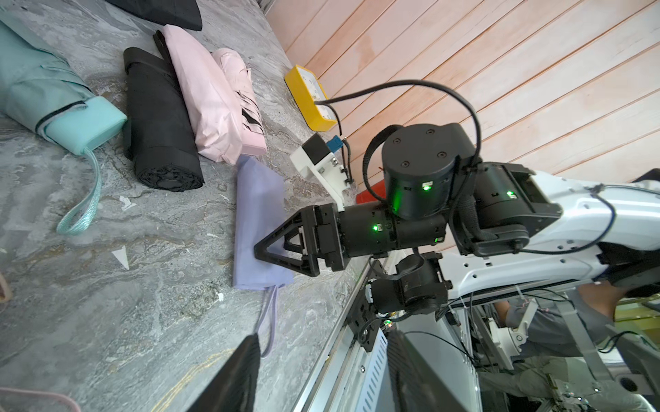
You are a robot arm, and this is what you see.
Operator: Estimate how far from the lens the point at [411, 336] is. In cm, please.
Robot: 52.2 cm
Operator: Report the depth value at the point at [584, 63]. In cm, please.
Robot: 47.6 cm
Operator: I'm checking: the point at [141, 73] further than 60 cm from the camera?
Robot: no
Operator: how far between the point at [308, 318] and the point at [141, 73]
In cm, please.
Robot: 34.0 cm
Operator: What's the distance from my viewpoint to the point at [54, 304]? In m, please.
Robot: 0.159 m
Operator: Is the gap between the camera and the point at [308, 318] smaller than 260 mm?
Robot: no
